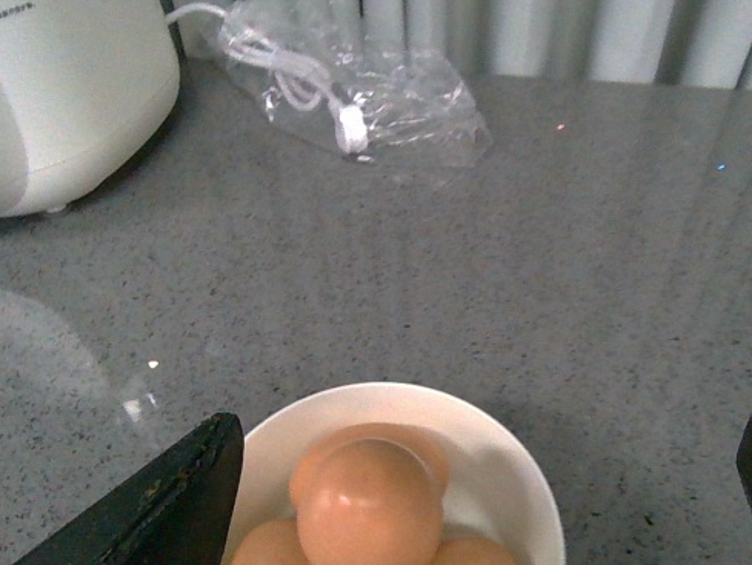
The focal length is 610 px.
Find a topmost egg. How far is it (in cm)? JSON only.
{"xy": [371, 511], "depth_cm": 16.4}
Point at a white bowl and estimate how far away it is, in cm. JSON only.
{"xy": [546, 522], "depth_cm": 19.7}
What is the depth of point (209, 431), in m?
0.091
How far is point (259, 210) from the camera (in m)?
0.394
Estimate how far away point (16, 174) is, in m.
0.331
